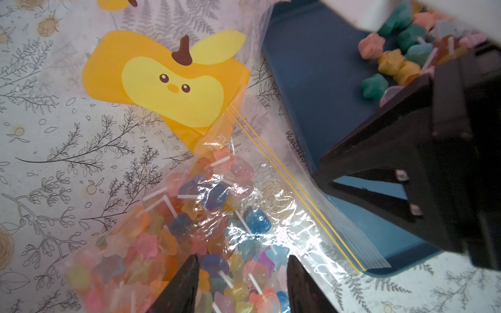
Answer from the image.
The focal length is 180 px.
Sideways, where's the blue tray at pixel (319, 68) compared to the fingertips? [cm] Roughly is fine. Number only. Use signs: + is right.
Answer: 8
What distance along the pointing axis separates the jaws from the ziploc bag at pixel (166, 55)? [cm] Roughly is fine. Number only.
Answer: 11
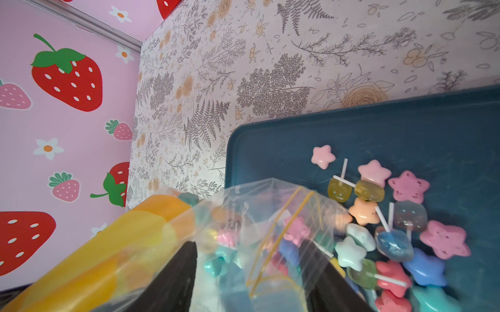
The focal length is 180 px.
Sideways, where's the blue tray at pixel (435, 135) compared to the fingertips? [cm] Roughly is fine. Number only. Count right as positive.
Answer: 15
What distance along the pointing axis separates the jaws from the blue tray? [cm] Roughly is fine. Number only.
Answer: 7
